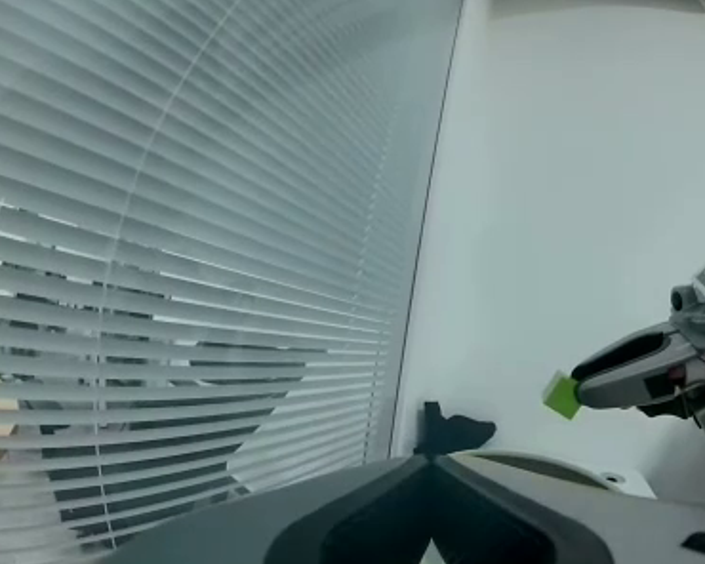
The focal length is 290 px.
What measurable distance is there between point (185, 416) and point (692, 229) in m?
1.222

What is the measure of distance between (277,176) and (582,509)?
1.518 feet

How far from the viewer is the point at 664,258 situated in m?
0.512

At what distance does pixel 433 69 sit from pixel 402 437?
1021 mm

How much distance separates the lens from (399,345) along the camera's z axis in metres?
0.669

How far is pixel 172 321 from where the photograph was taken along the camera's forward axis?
0.320 meters

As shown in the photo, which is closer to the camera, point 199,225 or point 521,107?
point 199,225

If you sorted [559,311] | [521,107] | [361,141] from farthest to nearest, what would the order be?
[521,107] > [559,311] > [361,141]

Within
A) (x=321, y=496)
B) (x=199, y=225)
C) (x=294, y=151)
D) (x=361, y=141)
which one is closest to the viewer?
(x=321, y=496)

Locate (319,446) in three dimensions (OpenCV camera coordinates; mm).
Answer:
(-72, 291, 479)

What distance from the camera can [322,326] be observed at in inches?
19.73

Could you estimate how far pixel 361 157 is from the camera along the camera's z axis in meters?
0.553

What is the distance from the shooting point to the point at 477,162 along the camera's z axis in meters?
0.919

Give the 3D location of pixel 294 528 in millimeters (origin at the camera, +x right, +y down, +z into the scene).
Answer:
(-17, 54, 53)

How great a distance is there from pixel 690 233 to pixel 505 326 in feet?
2.161

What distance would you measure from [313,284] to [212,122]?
0.890 ft

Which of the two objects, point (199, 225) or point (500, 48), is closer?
point (199, 225)

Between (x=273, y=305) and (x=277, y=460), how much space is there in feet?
0.783

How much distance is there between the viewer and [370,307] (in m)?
0.592

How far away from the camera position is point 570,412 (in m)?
0.178

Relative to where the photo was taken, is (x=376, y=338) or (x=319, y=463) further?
(x=376, y=338)

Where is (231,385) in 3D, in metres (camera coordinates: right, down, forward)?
(-0.165, 0.132, 0.372)

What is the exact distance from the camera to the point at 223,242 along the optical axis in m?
0.368
